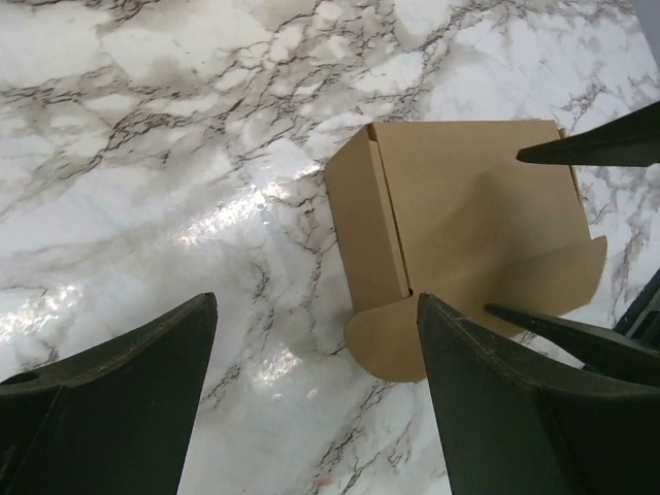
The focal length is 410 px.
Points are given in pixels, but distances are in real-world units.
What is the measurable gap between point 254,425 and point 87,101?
0.18 m

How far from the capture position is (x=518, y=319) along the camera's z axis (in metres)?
0.21

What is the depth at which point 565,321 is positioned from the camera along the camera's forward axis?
204mm

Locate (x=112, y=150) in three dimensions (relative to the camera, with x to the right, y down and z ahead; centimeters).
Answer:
(-10.9, -5.1, 19.8)

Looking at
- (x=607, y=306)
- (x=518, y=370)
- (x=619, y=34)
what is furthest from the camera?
(x=619, y=34)

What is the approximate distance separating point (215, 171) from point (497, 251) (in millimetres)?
169

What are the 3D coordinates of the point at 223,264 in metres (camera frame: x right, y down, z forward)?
(-0.058, 0.006, 0.215)

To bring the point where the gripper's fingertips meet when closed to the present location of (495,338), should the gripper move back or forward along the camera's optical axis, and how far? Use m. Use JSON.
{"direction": "back", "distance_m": 0.051}

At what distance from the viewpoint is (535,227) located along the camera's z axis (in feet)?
0.85

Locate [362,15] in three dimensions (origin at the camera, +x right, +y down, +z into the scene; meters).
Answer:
(0.021, -0.171, 0.290)

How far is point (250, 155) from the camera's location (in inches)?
9.14

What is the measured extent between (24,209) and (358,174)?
15.8cm

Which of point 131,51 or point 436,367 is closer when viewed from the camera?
point 436,367

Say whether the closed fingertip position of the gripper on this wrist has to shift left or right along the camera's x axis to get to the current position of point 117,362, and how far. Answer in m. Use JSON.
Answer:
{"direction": "left", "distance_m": 0.039}

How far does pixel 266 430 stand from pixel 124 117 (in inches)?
6.99

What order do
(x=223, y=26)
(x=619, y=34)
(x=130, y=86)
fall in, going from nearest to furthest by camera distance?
(x=130, y=86), (x=223, y=26), (x=619, y=34)

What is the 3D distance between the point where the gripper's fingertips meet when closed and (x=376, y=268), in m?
0.08

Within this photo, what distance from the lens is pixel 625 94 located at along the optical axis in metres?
0.47

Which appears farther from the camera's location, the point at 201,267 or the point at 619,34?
the point at 619,34

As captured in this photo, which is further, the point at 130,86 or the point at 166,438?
the point at 130,86

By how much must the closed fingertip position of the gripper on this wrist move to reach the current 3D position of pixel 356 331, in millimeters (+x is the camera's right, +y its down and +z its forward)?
(18, 21, 54)

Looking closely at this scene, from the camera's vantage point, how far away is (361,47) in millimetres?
284

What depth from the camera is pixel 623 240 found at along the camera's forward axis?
1.361ft

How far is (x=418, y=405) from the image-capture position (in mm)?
262

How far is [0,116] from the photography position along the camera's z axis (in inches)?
7.00

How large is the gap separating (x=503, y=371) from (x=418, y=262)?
132 millimetres

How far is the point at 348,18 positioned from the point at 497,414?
285mm
